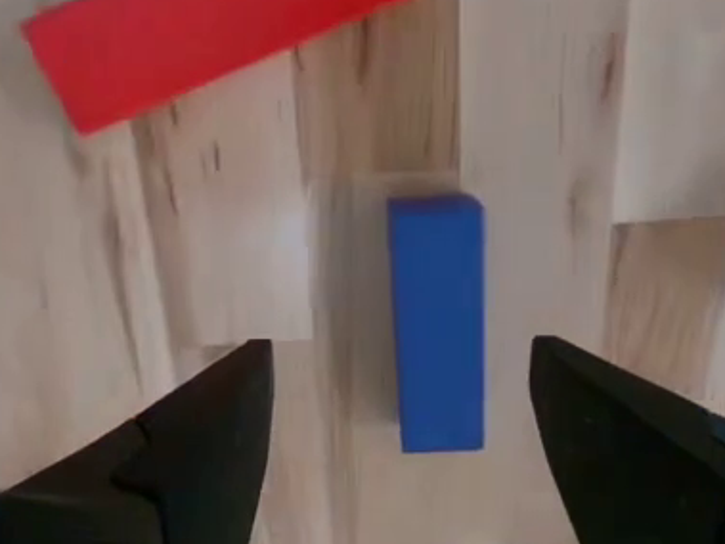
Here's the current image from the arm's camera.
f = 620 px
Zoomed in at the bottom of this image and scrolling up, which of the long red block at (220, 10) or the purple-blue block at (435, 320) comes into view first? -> the purple-blue block
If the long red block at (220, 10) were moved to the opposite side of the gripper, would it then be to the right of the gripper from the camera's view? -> yes
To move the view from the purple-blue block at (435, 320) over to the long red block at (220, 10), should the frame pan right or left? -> left
